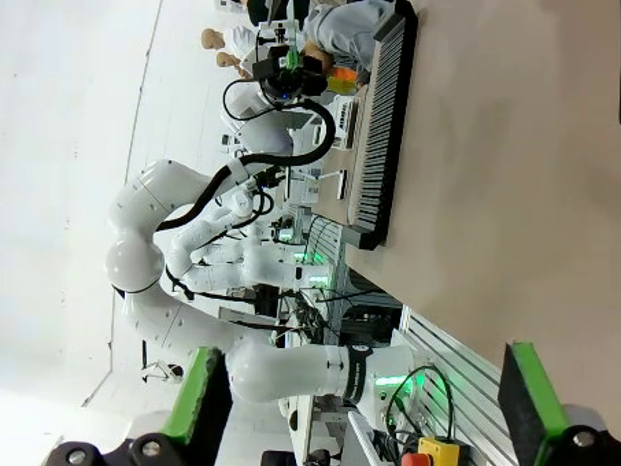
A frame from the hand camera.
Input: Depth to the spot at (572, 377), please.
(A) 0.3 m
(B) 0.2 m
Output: A
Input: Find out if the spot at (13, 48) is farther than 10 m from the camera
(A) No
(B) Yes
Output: A
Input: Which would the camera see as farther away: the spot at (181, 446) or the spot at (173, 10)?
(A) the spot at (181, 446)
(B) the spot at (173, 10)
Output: B
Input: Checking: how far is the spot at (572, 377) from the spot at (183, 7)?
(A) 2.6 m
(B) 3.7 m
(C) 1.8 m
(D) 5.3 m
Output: D
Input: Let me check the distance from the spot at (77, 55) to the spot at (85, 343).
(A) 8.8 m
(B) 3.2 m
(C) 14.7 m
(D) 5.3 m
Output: B
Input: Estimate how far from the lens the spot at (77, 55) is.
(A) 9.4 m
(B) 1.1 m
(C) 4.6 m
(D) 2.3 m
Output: C
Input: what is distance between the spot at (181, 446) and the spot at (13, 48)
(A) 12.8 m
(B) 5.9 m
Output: B
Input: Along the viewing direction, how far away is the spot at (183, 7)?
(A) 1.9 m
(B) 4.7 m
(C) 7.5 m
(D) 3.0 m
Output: B
